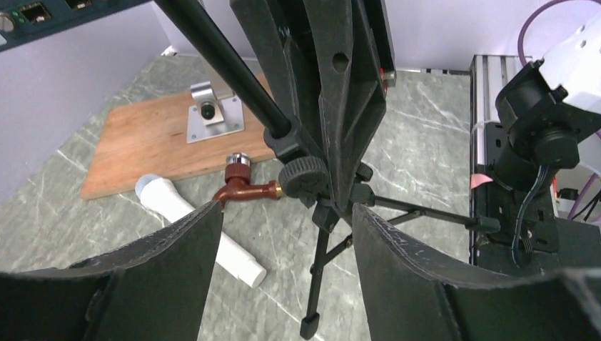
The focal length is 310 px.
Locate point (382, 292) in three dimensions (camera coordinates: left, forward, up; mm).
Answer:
(-26, 95, -38)

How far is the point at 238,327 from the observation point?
1.099ft

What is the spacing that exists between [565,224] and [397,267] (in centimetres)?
39.5

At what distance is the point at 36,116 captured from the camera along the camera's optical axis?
539 mm

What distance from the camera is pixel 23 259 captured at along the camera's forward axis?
430 millimetres

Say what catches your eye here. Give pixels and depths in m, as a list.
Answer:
- brown wooden board (154, 142): 0.529 m

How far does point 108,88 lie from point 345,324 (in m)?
0.662

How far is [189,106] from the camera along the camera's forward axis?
0.581 m

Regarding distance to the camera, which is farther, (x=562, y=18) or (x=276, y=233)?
(x=562, y=18)

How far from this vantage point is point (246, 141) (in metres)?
0.500

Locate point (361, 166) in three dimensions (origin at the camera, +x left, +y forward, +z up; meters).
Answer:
(-0.040, 0.205, 0.002)

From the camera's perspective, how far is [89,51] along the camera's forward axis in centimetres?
61.1

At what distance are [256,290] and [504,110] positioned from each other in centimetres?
34.2

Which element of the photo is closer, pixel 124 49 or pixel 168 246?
pixel 168 246

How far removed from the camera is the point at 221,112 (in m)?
0.524

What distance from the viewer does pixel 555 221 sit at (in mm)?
355

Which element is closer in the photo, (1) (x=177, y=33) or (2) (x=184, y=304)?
(2) (x=184, y=304)

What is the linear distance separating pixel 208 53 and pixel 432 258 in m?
0.093
